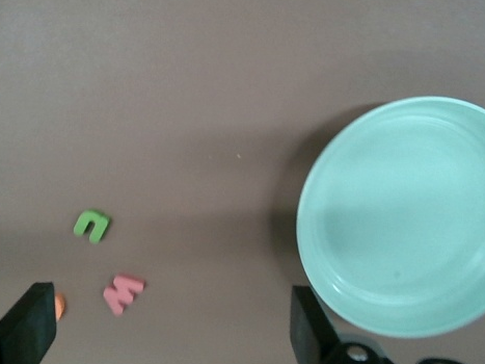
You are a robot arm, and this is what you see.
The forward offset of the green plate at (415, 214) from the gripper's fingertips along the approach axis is 0.171 m.
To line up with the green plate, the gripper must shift right.
